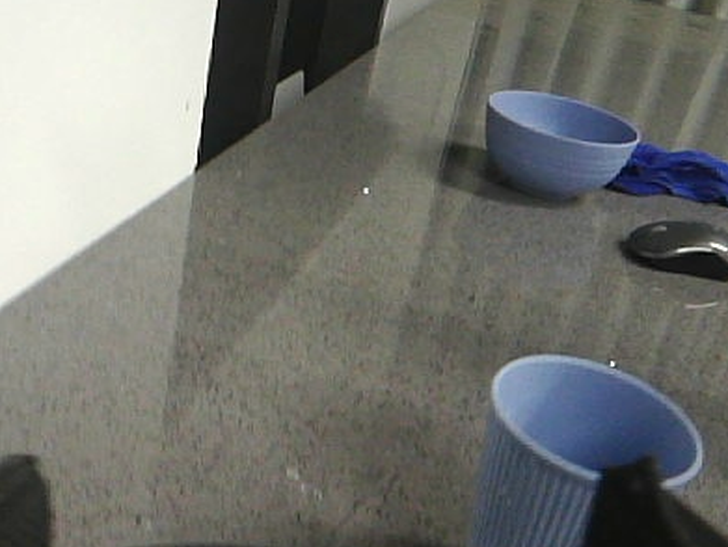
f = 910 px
Prompt: How far away from the viewer does point (x=149, y=34) sit in centimetres?
Response: Its depth is about 62.4 cm.

Prompt: distance from camera to point (x=479, y=153) in centimetres?
Response: It's 97.8 cm away.

Prompt: Measure how far point (x=347, y=376) and point (x=479, y=153) are from each other. (in centimetres)
Response: My estimate is 49.2 cm.

